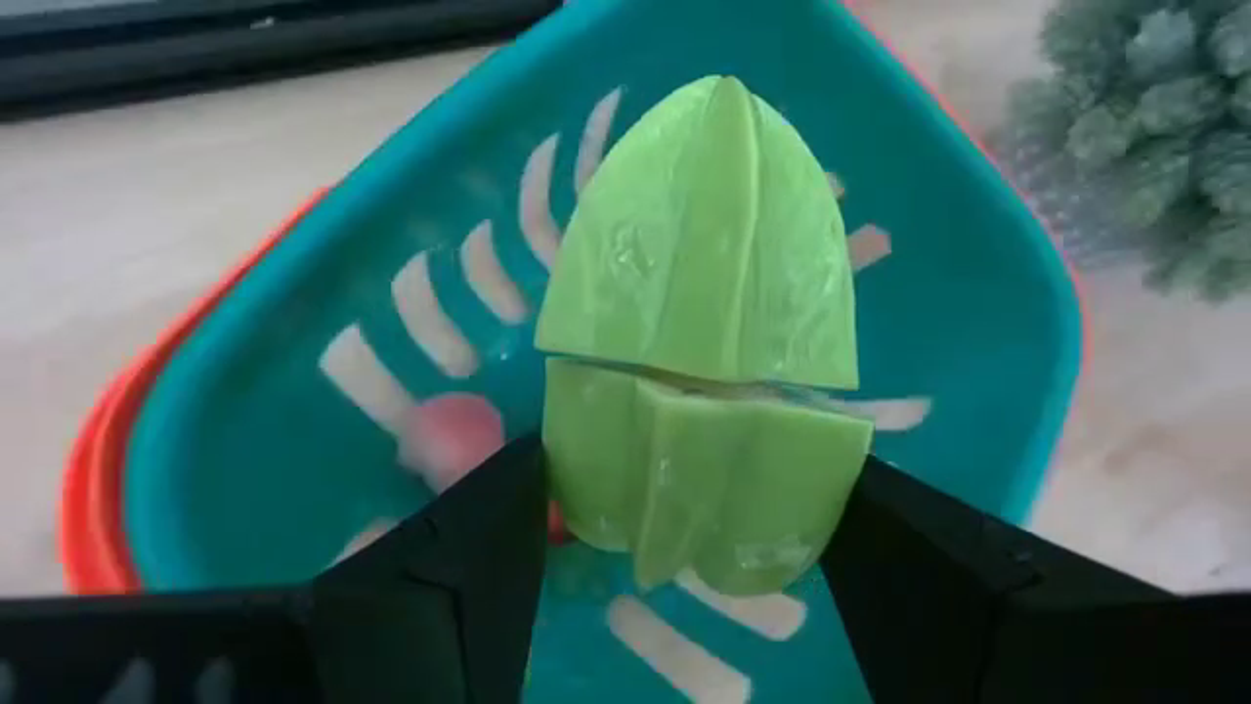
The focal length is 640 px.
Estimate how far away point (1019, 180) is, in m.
0.283
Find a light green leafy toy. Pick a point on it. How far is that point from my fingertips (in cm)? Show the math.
Where the fingertips would meet: at (689, 468), depth ≈ 11.0 cm
Light green leafy toy: at (696, 313), depth ≈ 8.7 cm
Ahead = object depth - fingertip depth = 8.7 - 11.0 = -2.3 cm
Right of the fingertips ≈ -0.1 cm
Down from the fingertips ≈ -2.5 cm
Total distance = sqrt(ahead^2 + right^2 + down^2) = sqrt((-2.3)^2 + (-0.1)^2 + (-2.5)^2) = 3.4 cm
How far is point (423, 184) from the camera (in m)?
0.133
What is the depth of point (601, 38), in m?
0.151
